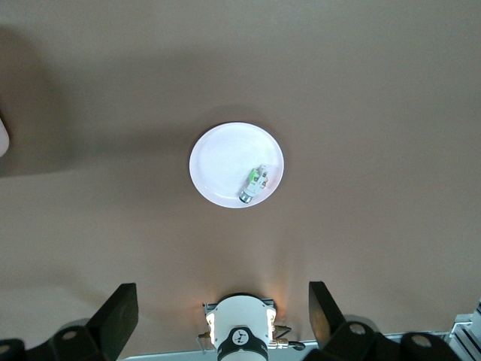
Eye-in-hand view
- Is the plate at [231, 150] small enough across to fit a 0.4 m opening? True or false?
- true
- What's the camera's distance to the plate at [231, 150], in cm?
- Its depth is about 56.3 cm.
